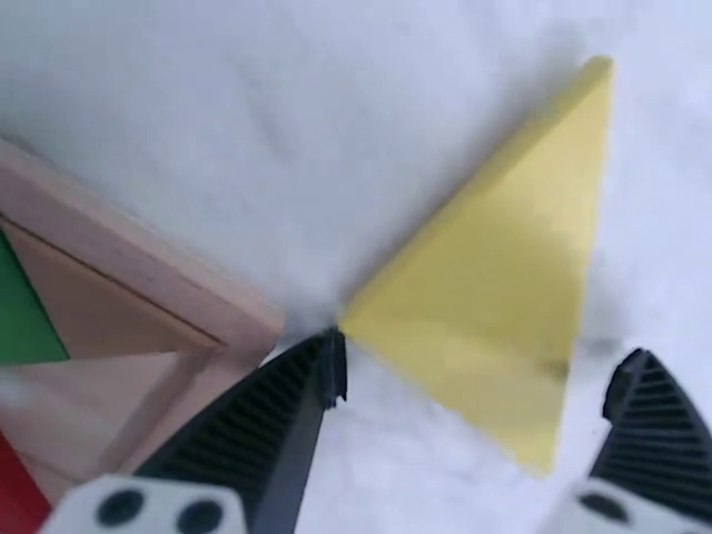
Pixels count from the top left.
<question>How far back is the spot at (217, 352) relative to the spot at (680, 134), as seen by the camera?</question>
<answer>3.1 centimeters</answer>
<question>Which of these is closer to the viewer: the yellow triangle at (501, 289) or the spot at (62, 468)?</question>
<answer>The yellow triangle at (501, 289)</answer>
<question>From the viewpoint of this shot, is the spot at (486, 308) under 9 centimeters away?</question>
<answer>Nope</answer>
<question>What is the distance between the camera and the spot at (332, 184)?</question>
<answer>11.0 centimeters</answer>
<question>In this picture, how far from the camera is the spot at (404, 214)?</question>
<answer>11.1 centimeters</answer>
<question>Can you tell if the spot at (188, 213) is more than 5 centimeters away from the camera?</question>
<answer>Yep</answer>
